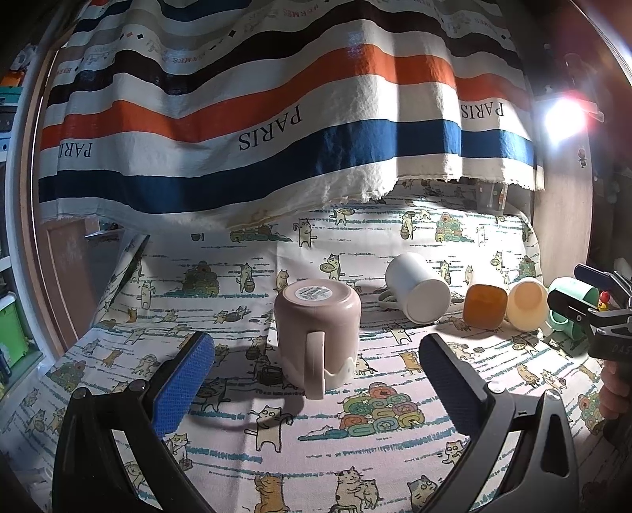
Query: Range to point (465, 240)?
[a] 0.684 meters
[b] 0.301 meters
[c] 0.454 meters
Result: c
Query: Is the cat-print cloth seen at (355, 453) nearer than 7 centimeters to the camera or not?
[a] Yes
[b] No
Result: b
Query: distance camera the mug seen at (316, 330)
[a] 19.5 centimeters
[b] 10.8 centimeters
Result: a
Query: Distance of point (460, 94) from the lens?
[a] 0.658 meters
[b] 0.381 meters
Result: b
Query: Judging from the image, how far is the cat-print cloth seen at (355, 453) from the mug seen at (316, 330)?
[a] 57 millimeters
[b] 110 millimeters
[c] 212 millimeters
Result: b
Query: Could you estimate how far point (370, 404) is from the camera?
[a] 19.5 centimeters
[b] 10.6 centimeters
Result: a
